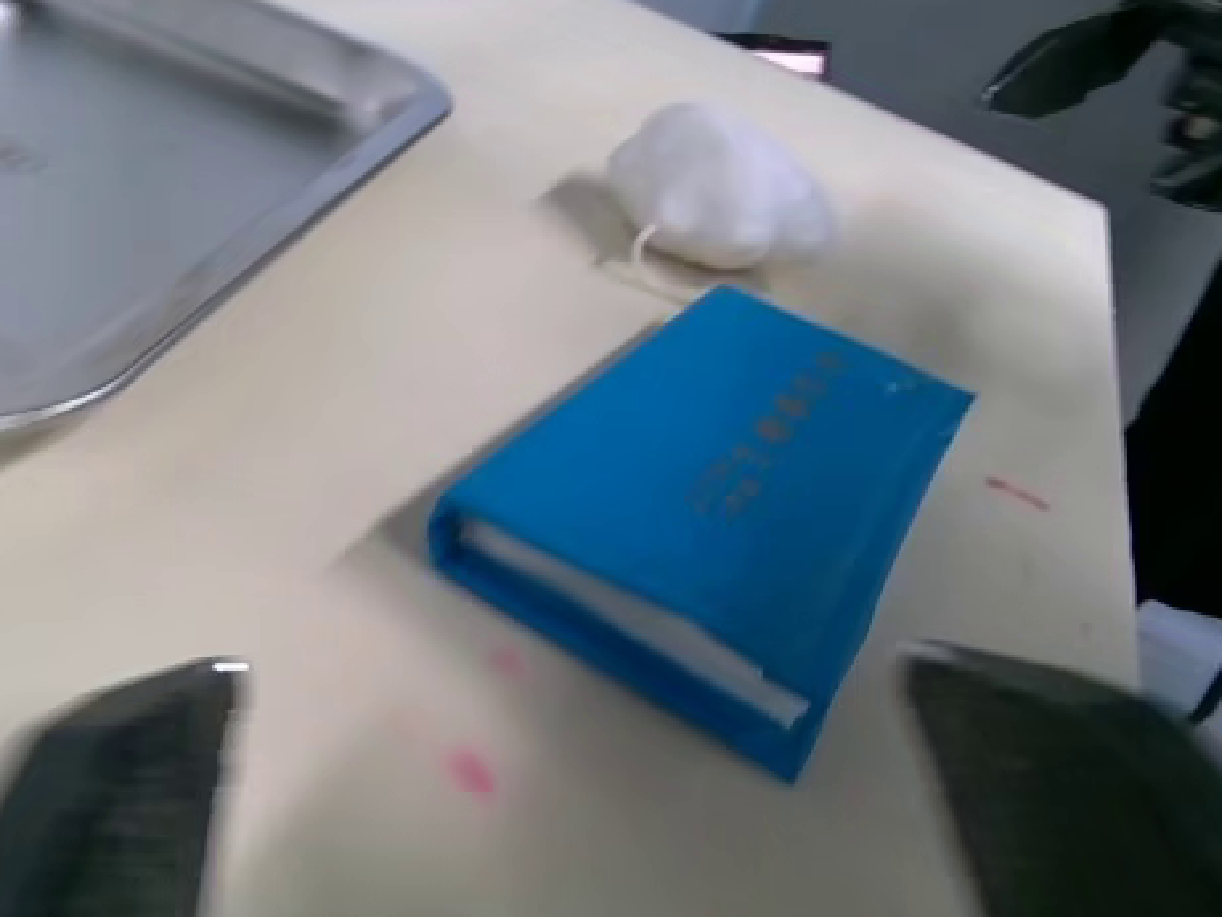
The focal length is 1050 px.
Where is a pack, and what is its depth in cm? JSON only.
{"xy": [714, 512], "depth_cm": 22.5}
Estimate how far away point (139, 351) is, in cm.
22.9
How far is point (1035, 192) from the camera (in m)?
0.647
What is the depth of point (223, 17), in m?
0.412
